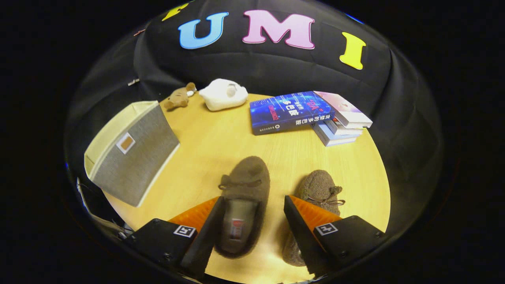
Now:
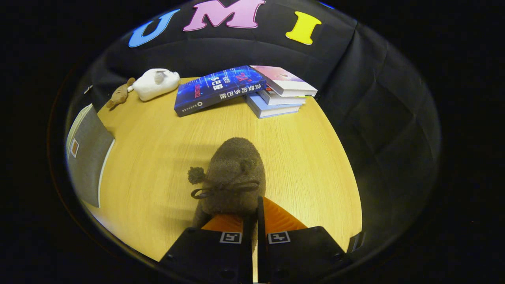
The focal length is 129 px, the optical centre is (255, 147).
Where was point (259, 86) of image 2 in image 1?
[328, 116]
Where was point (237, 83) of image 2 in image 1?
[311, 111]
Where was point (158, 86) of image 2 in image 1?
[229, 99]
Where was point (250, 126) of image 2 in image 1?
[319, 153]
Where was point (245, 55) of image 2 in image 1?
[306, 78]
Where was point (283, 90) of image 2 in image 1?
[348, 123]
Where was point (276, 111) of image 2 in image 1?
[339, 141]
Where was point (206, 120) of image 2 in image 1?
[282, 142]
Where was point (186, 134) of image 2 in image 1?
[264, 153]
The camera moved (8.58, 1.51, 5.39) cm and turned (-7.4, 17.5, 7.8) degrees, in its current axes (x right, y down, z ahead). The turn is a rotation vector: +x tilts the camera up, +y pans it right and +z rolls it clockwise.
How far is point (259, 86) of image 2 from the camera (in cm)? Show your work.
Match in image 1: (328, 116)
Lens distortion: too large to triangulate
Depth ≈ 32.0 cm
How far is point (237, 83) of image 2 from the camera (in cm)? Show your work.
Match in image 1: (311, 111)
Lens distortion: too large to triangulate
Depth ≈ 30.9 cm
